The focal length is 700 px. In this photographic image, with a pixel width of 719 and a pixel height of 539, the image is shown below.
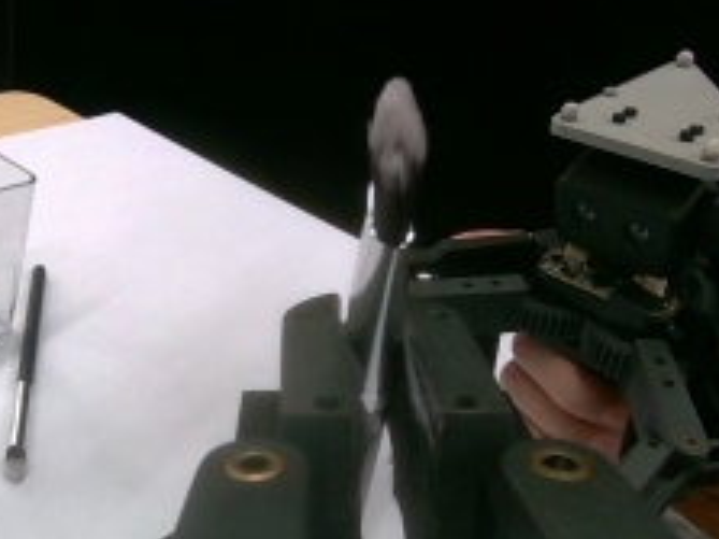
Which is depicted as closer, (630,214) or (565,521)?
(565,521)

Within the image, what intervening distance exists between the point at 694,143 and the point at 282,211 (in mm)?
399

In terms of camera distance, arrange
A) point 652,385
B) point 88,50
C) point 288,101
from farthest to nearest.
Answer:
1. point 88,50
2. point 288,101
3. point 652,385

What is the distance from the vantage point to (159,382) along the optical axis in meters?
0.348

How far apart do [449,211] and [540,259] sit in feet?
2.642

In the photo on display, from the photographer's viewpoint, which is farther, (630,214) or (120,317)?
(120,317)

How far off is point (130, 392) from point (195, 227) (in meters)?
0.190

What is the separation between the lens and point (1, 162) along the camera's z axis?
30.2cm

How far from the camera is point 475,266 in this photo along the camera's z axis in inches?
10.69

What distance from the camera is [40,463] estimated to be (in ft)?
0.908

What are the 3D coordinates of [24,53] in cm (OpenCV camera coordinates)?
(-60.6, -39.0, 123.7)

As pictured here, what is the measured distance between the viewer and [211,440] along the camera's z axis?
1.075 ft

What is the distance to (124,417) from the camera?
1.040ft

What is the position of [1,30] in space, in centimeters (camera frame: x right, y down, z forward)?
(-63.2, -42.2, 120.6)

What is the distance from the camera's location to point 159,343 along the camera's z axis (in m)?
0.373

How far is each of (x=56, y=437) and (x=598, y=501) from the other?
280 millimetres

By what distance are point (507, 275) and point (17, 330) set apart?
9.50 inches

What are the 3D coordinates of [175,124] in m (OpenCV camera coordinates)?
(-0.308, -0.241, 1.159)

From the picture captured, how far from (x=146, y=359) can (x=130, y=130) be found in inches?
12.18

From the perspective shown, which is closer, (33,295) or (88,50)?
(33,295)

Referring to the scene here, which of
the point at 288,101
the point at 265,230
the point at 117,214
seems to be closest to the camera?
the point at 117,214

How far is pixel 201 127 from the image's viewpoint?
1144mm

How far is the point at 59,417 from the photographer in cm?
30.2
